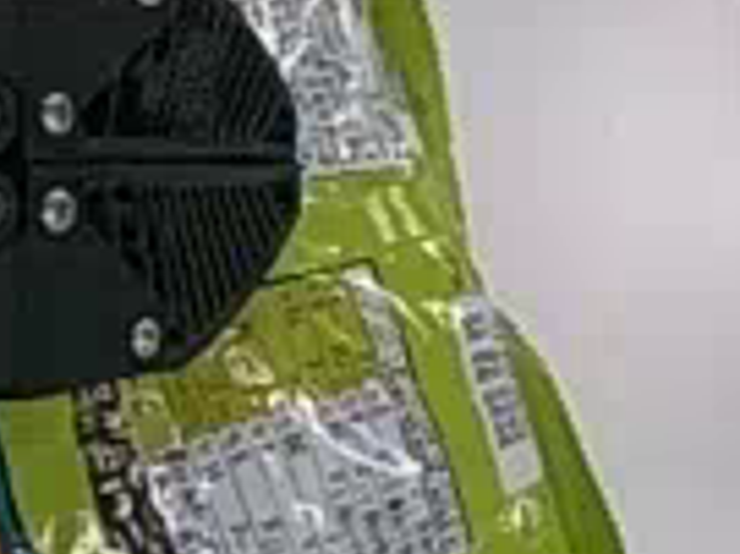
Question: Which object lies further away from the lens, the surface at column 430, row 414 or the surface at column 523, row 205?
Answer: The surface at column 523, row 205.

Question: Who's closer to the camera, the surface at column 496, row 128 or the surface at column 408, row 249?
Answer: The surface at column 408, row 249.

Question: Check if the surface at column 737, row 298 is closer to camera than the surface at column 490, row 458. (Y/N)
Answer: N.

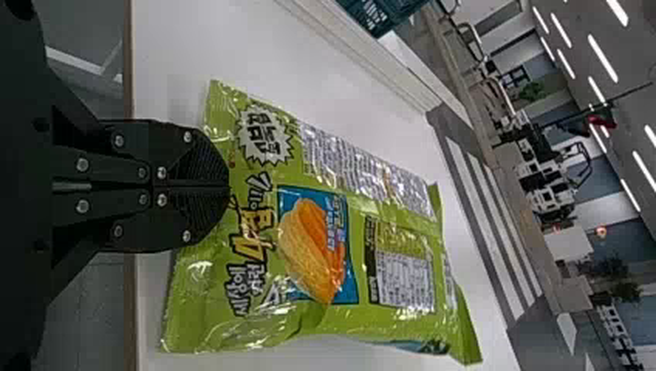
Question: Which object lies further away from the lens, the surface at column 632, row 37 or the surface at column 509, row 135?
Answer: The surface at column 509, row 135.

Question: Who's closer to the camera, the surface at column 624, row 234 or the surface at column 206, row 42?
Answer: The surface at column 206, row 42.

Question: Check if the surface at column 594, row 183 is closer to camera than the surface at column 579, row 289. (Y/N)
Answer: N.

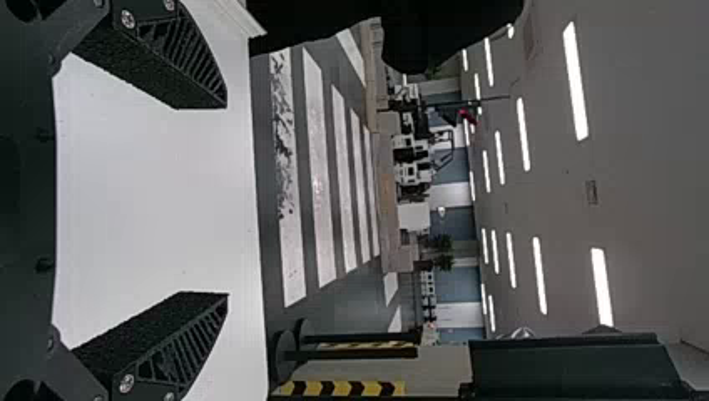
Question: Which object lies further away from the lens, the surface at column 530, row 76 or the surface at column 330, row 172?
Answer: The surface at column 530, row 76.

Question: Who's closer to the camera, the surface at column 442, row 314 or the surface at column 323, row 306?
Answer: The surface at column 323, row 306.

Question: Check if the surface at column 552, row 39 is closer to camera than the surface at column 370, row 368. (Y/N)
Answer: N.

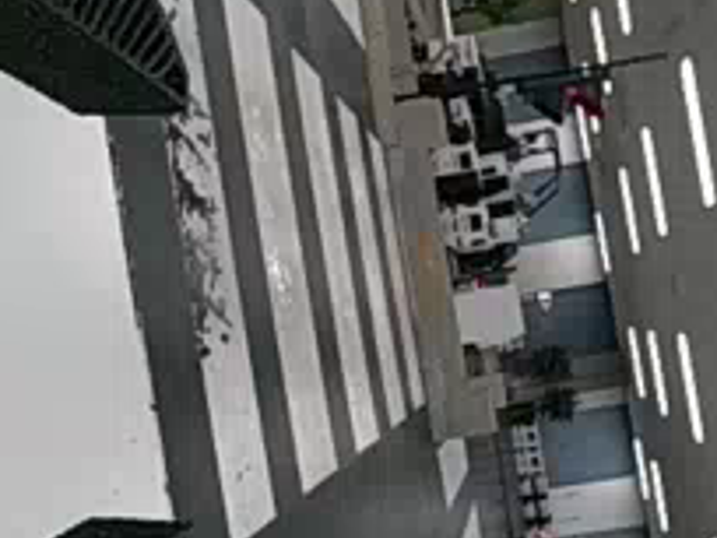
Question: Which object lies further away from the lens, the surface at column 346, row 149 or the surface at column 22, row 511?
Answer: The surface at column 346, row 149.

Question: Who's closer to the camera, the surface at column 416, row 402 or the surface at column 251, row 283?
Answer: The surface at column 251, row 283.

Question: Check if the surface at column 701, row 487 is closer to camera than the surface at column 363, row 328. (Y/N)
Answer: N.

